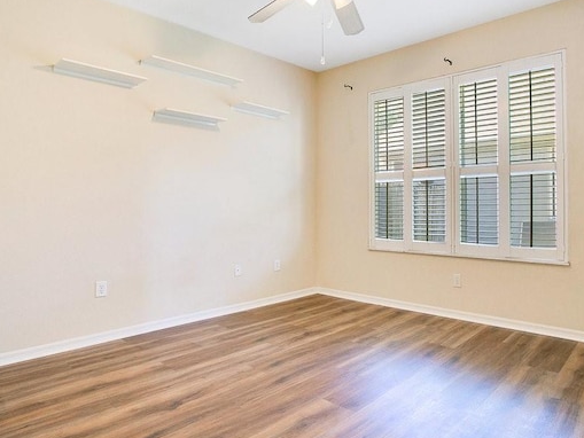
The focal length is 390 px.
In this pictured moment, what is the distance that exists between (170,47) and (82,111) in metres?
1.04

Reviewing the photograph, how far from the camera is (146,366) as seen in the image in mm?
2813

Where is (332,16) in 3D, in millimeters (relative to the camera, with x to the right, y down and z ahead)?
(368, -1839, 3505)

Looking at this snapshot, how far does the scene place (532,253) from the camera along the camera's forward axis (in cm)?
334

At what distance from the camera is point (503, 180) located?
137 inches

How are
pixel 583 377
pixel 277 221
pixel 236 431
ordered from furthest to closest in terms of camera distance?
pixel 277 221 > pixel 583 377 > pixel 236 431

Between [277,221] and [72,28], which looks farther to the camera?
[277,221]

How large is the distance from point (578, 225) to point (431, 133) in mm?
1582

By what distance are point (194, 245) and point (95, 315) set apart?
40.7 inches

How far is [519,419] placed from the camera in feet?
6.56

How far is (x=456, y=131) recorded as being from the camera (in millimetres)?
3800

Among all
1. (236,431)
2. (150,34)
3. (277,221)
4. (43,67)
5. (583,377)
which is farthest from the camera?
(277,221)

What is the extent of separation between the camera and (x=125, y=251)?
348 centimetres

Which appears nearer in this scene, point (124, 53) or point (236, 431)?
point (236, 431)

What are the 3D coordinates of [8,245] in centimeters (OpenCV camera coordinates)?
(-203, 19, 292)

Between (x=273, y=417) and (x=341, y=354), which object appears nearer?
(x=273, y=417)

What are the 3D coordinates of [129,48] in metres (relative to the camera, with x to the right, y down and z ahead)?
(-1.41, -1.49, 3.46)

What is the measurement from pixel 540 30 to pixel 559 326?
257cm

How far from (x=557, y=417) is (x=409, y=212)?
2478 millimetres

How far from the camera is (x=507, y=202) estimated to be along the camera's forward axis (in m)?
3.46

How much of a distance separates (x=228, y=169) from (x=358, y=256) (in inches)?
73.2

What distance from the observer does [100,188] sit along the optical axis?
131 inches

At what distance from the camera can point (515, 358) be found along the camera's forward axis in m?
2.80
